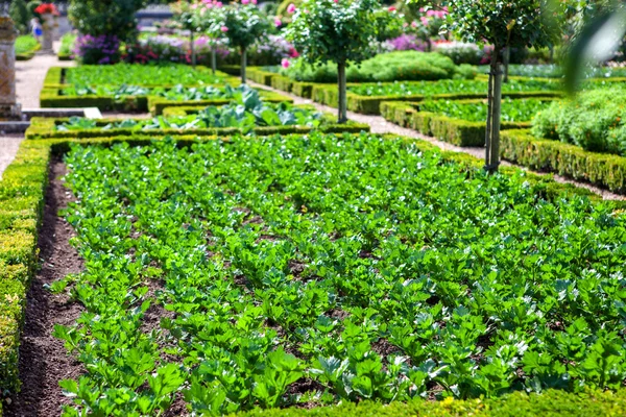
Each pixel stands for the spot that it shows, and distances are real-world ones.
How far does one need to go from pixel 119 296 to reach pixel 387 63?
16.5m

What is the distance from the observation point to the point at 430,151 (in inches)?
348

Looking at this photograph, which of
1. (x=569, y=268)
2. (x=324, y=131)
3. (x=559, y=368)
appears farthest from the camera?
(x=324, y=131)

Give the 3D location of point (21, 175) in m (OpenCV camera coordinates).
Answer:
(-3.00, -0.34, 7.93)

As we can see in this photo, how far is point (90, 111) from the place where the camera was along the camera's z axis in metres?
15.0

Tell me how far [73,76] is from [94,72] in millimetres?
1322

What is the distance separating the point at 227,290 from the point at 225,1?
49819 mm

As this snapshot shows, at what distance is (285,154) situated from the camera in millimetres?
9086

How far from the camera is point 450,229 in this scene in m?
5.70

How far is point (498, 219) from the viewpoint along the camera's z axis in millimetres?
5984

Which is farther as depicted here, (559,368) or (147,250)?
(147,250)

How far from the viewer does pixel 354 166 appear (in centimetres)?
823

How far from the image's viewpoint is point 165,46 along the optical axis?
1054 inches

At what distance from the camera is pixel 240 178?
7812 millimetres

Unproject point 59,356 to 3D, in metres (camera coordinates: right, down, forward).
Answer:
(-1.40, 0.82, 4.26)

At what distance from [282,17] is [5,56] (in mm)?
20518

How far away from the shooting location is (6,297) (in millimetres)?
4309

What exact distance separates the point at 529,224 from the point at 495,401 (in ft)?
9.41

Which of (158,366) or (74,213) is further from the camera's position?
(74,213)

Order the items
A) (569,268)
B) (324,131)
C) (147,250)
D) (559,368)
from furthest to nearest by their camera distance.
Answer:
(324,131) → (147,250) → (569,268) → (559,368)

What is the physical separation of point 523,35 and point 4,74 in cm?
960

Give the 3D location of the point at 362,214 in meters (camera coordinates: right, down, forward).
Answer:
(0.40, 0.05, 6.25)

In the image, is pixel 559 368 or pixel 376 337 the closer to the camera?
pixel 559 368
